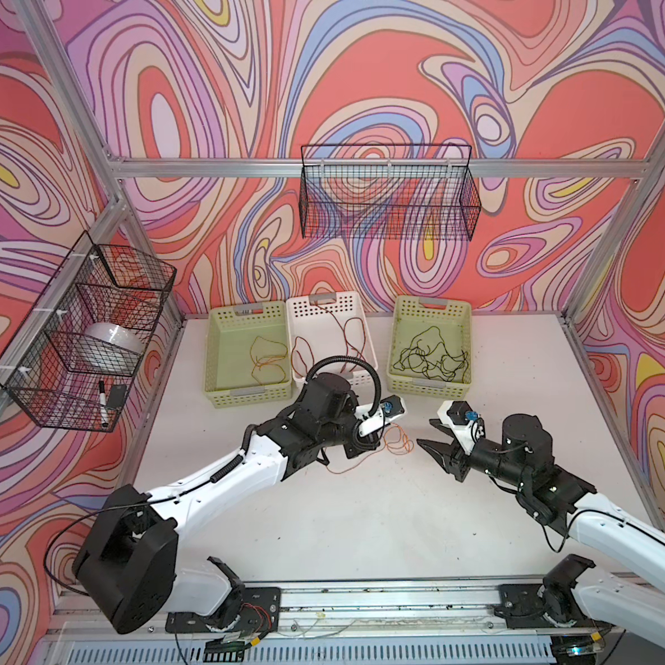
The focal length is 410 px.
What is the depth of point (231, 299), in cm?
123.4
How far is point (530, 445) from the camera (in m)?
0.595
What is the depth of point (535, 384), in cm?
109.4
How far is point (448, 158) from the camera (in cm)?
93.2
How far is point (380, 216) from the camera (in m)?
1.047
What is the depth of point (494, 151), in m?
0.936
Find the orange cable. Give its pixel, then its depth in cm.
(270, 364), 109.7 cm
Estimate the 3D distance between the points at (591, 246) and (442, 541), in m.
0.871
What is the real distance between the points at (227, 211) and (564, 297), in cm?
100.1
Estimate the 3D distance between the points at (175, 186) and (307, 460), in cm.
74.3
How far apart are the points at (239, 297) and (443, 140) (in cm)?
69.4
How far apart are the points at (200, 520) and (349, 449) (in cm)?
31.4
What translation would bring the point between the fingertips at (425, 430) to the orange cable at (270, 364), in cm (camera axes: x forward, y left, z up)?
31.5, 36.1, 11.9
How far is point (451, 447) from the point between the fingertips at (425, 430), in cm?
8.9
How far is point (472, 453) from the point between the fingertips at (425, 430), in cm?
11.1
